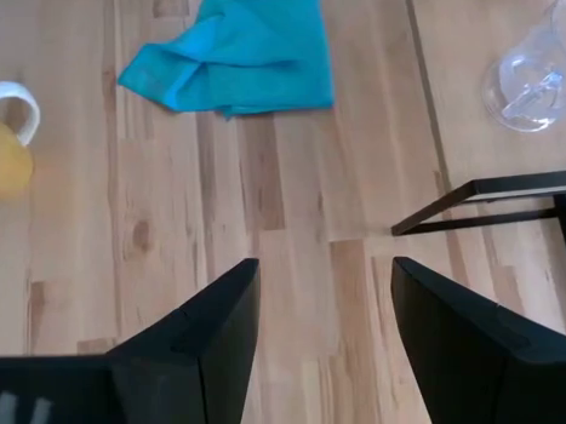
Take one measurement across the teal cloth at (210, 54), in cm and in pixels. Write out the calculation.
Actual size ~ 22.1 cm
Edges: (135, 56), (327, 53)
Size in pixels = sqrt((327 - 135)**2 + (56 - 53)**2) = 192 px
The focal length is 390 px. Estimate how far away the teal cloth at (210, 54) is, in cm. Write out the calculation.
Distance = focal length * actual size / size in pixels = 390 * 22.1 / 192 = 44.9 cm
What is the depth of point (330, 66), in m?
0.46
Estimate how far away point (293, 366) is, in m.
0.40
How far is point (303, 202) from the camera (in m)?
0.43
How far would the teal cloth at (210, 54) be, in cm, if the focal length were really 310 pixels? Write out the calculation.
Distance = focal length * actual size / size in pixels = 310 * 22.1 / 192 = 35.7 cm
